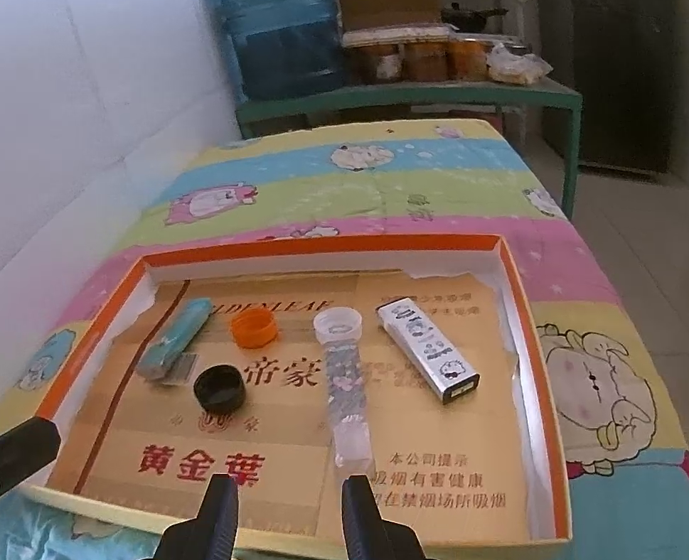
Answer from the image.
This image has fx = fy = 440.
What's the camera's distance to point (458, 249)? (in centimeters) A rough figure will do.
32 cm
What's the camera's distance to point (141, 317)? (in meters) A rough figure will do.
0.34 m
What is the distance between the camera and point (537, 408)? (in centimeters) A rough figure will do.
21 cm
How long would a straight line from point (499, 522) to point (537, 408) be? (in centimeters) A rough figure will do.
6 cm
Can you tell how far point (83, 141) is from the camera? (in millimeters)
442 mm
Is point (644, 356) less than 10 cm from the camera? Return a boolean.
false
